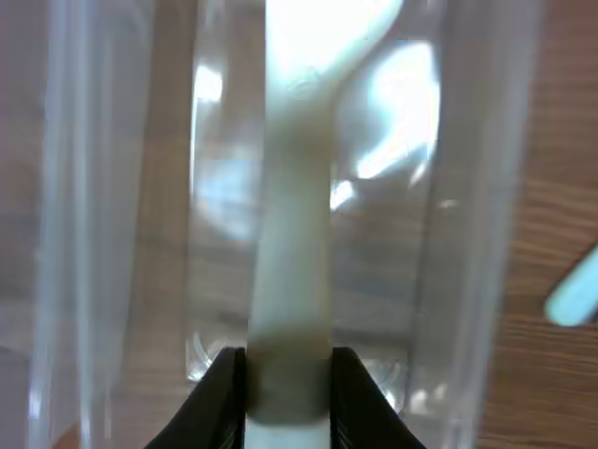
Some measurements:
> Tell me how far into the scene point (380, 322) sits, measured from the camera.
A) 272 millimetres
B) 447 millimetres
A
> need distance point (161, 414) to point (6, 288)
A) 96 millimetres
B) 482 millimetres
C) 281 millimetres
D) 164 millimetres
D
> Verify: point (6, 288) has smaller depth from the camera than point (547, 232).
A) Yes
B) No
B
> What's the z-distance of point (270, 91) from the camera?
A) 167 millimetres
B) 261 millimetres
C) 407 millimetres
B
